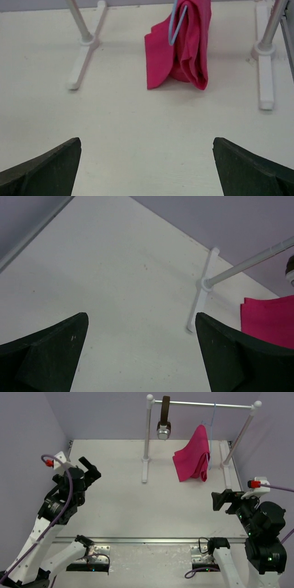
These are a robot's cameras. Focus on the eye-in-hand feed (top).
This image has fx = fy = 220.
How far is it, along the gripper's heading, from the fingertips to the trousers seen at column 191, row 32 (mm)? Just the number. 302
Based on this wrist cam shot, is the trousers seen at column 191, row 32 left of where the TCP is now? nope
